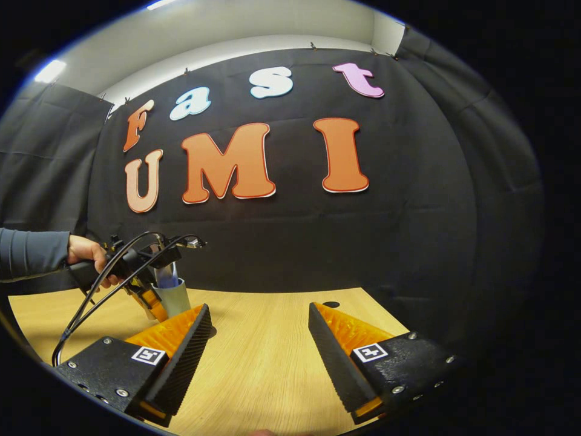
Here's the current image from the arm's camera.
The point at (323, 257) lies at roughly 60.8 cm from the camera.
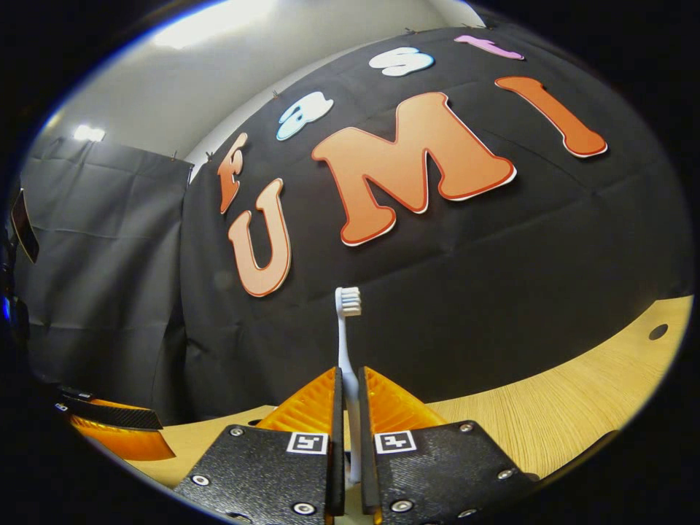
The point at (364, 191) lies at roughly 44.2 cm from the camera.
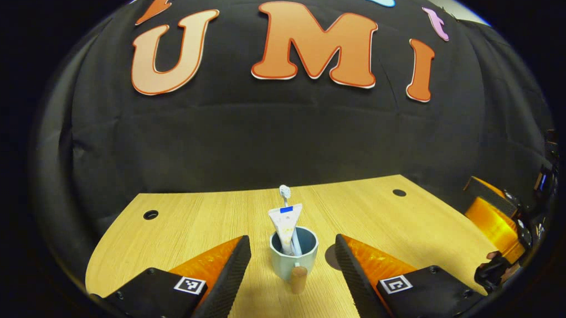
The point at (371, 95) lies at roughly 50.0 cm from the camera.
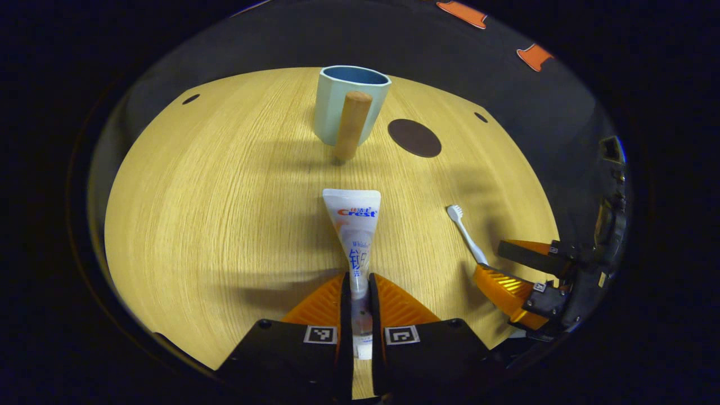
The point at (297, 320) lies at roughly 7.5 cm from the camera.
